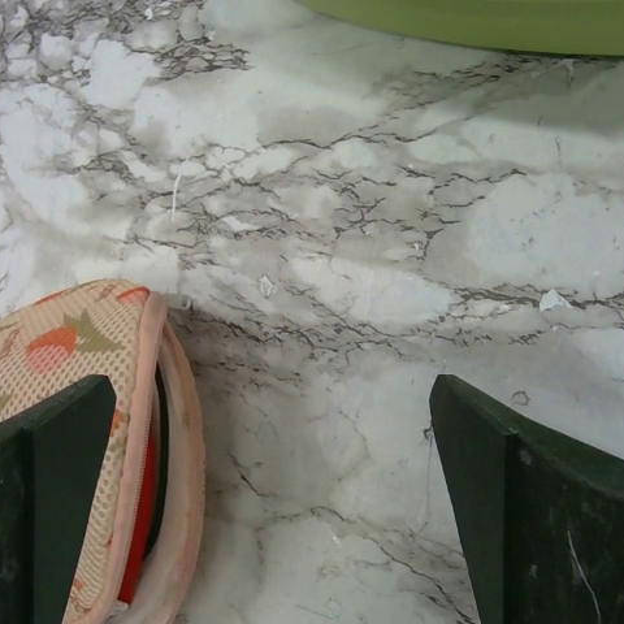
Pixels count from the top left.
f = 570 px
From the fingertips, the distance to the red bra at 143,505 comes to 4 inches.
